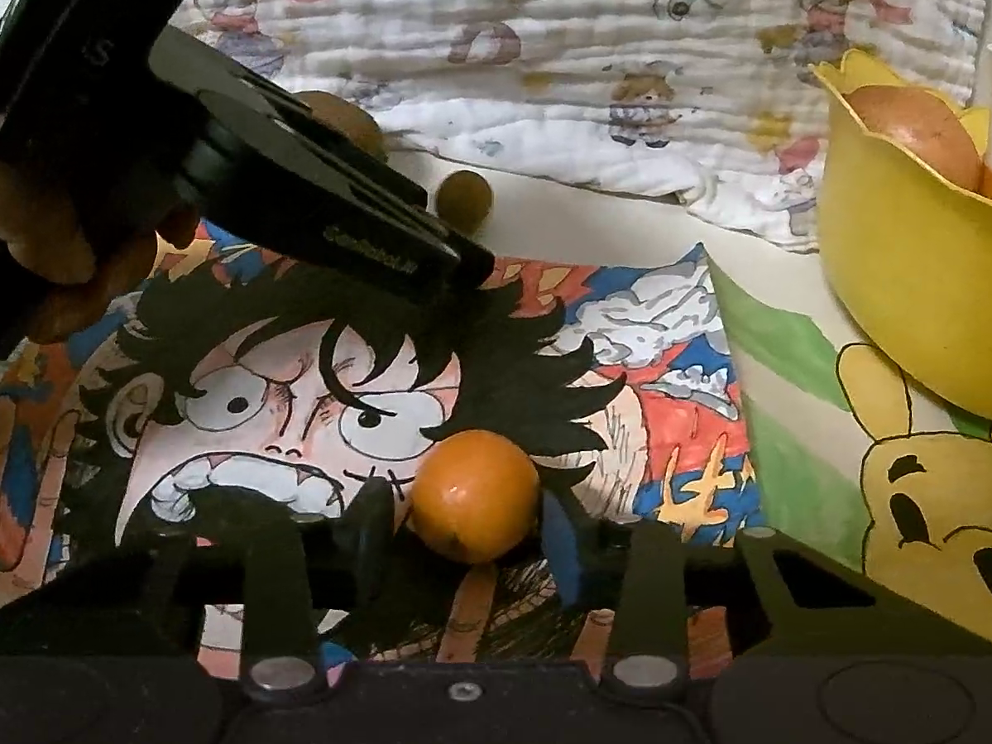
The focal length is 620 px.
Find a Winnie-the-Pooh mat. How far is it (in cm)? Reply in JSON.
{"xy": [956, 520], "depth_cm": 16.8}
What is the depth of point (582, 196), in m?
0.310
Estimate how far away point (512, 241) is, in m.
0.275
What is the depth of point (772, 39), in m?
0.260
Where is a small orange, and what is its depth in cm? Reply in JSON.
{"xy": [476, 493], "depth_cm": 14.8}
